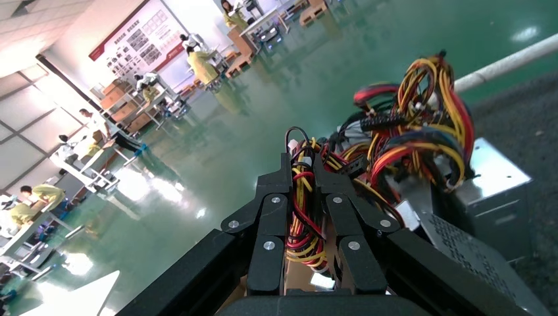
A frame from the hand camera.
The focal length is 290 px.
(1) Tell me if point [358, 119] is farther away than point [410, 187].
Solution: Yes
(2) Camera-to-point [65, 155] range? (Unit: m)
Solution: From the viewpoint of this photo, point [65, 155] is 6.61m away.
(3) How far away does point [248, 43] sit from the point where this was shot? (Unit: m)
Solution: Point [248, 43] lies at roughly 7.47m from the camera.
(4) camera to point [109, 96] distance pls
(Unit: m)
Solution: The camera's distance to point [109, 96] comes out to 8.19m.
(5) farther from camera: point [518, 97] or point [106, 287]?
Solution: Of the pair point [518, 97] and point [106, 287], the one farther out is point [106, 287].
